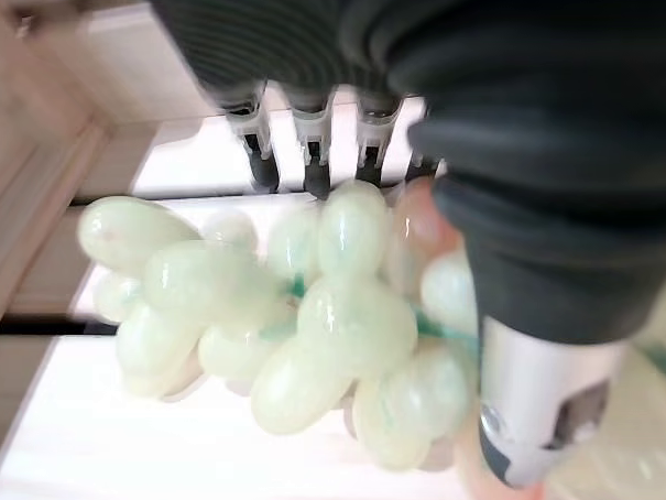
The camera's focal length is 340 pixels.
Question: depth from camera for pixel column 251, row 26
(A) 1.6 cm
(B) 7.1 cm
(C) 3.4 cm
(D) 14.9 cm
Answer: (B)

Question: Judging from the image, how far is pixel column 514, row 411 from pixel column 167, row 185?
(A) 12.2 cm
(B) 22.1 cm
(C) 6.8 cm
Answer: (B)

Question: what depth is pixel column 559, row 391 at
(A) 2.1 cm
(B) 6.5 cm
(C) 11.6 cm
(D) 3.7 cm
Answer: (B)

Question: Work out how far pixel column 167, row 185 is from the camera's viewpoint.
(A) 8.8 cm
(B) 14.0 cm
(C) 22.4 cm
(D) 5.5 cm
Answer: (C)

